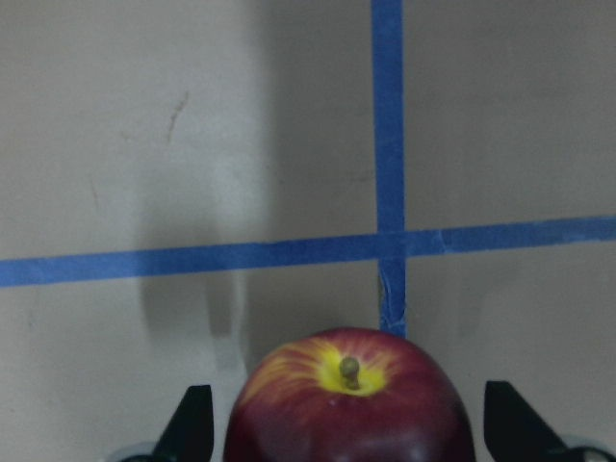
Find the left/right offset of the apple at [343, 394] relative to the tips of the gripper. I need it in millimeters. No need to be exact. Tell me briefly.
Probably 2mm left.
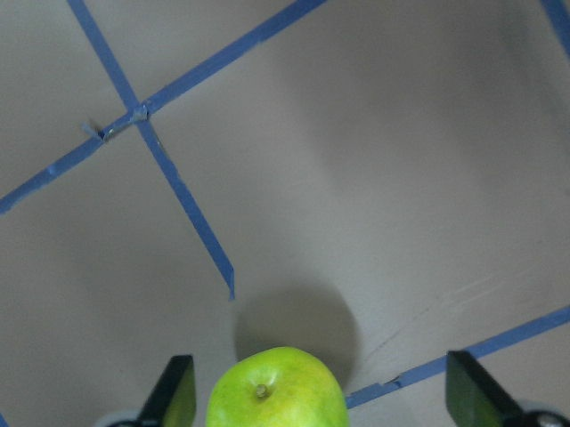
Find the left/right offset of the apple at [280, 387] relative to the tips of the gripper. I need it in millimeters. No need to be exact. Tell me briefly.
Probably 16mm left.
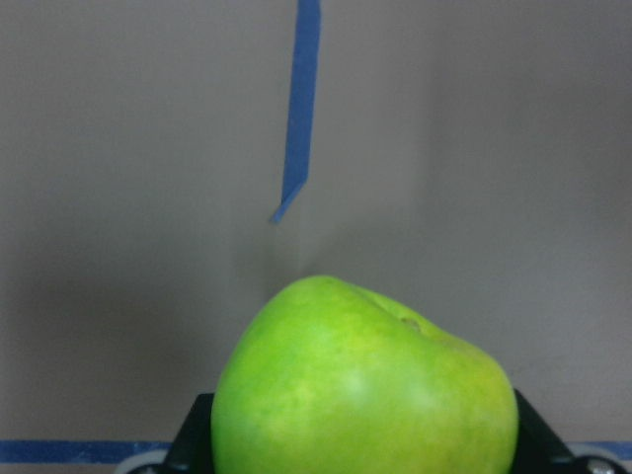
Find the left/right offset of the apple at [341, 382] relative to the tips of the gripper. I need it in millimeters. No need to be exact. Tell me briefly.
Probably 6mm left.
